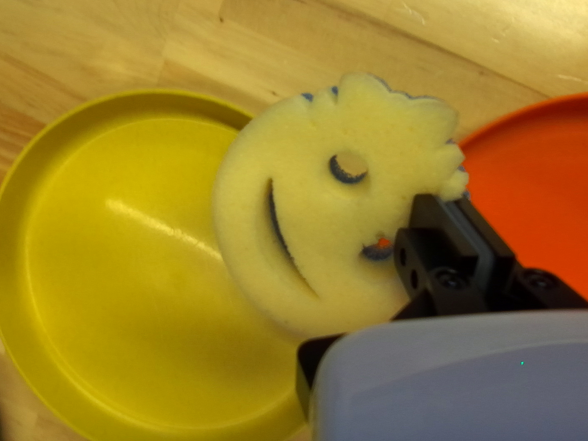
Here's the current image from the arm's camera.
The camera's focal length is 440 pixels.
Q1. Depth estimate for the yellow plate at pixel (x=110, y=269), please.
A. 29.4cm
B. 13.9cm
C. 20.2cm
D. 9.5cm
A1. A. 29.4cm

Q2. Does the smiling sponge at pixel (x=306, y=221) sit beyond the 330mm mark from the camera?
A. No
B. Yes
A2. A. No

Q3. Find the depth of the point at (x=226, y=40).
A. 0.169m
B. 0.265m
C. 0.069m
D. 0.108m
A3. B. 0.265m

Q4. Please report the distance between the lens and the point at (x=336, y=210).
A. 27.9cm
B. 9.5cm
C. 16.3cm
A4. C. 16.3cm

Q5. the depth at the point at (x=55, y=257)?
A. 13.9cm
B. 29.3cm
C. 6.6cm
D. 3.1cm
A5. B. 29.3cm

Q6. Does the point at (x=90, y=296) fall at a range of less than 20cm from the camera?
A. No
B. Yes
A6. A. No

